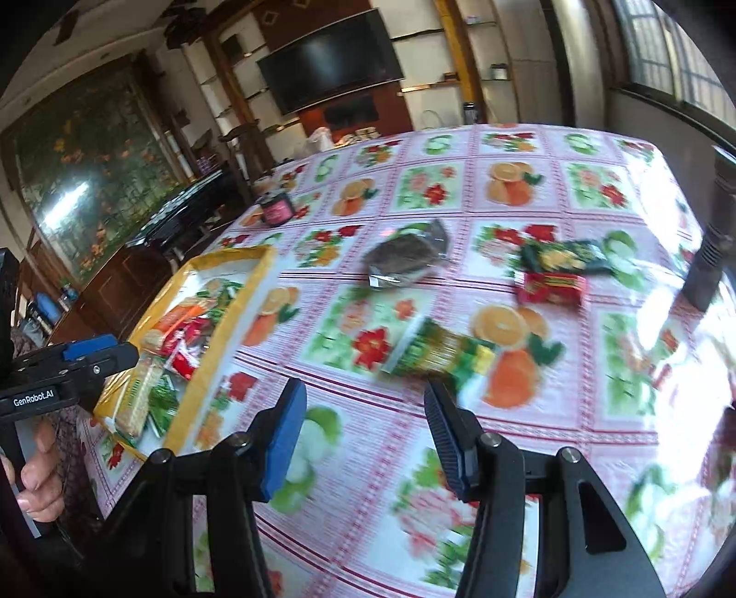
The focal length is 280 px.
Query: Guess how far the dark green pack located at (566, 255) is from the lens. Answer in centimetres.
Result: ~21.2 cm
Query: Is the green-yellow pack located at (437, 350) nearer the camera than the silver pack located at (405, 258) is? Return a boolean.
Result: true
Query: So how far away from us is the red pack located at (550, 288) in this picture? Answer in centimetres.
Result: ~19.1 cm
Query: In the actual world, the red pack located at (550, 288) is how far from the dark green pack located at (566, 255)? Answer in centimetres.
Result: ~5.5 cm
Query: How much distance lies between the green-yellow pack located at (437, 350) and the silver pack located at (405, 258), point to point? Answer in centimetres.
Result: ~10.2 cm
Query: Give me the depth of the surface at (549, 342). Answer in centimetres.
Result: ~17.7 cm
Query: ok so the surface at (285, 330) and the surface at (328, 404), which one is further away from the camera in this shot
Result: the surface at (285, 330)
